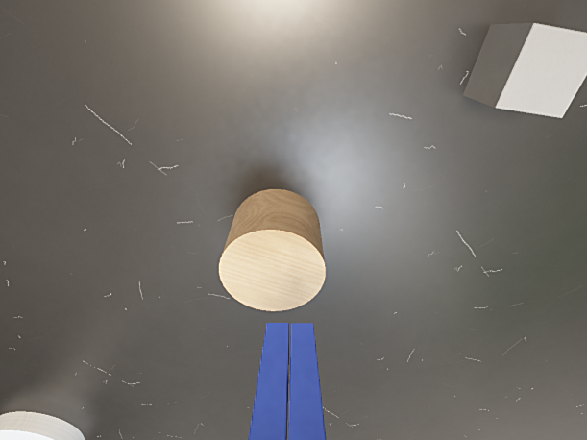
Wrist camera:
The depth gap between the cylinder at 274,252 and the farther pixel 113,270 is 64 mm.
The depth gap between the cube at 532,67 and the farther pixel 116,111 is 40 mm.
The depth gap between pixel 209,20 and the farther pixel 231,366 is 134 mm.
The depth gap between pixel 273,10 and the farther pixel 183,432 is 198 mm.
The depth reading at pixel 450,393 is 296 mm.
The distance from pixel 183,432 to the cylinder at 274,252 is 302 mm.
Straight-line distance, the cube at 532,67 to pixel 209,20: 137 mm.
